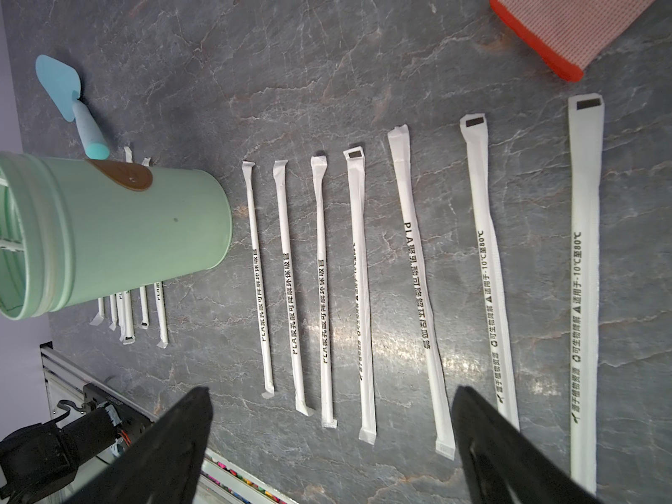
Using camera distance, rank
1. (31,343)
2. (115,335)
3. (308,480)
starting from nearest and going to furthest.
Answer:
(308,480), (115,335), (31,343)

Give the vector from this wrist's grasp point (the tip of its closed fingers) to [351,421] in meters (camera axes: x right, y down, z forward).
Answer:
(0.016, 0.096, 0.167)

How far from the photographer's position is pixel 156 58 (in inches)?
12.26

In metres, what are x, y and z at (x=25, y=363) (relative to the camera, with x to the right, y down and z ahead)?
(-0.674, 0.225, 0.601)

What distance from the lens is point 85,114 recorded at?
1.222ft

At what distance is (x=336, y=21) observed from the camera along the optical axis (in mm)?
214

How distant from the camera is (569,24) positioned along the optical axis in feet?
0.498

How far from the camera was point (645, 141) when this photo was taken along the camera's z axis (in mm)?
151

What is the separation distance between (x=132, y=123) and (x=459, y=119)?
1.260 feet

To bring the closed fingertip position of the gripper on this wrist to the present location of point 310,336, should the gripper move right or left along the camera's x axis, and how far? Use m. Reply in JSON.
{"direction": "left", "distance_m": 0.022}

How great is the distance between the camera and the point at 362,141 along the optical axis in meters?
0.219

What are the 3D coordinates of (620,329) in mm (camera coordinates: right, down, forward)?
(163, 41, 168)

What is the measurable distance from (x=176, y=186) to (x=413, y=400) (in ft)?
0.878

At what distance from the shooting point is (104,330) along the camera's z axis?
1.523 feet

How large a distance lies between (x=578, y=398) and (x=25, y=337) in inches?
36.49

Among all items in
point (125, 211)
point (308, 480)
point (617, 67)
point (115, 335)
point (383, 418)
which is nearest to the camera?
point (617, 67)

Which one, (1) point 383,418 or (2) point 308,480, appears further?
(2) point 308,480

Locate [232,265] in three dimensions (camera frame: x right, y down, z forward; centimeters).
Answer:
(-11.2, 1.3, 30.3)

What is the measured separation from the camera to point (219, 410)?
13.80 inches

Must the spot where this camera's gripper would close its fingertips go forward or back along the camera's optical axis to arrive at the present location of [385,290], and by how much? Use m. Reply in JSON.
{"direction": "forward", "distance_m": 0.132}

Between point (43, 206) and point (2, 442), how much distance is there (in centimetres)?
43.1

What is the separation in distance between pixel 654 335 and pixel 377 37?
242 millimetres

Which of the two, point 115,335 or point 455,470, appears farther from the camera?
point 115,335

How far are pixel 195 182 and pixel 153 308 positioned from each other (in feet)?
0.686

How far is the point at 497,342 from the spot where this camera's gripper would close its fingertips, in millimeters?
145

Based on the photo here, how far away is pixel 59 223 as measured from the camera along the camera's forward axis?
0.174 m

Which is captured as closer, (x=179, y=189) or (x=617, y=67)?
(x=617, y=67)
